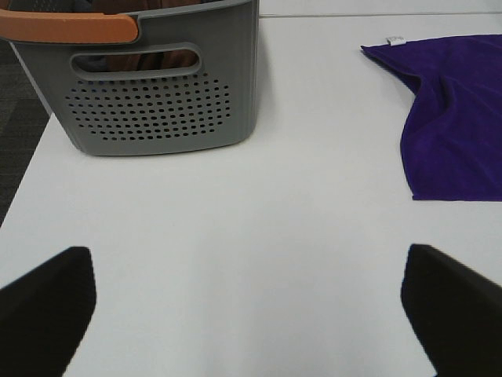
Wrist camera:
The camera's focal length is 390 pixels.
The orange handle - up or down from the gripper axis in the wrist image? Use a full sentence. In the camera picture, the jaws need to travel toward the orange handle by going up.
Looking at this photo, what's the depth of the orange handle? Use a full sentence. The orange handle appears at a camera distance of 333 mm.
How far is the orange handle laterally from where the fingertips are? Use a full sentence. To line the gripper up with the orange handle, it needs to move 192 mm to the left.
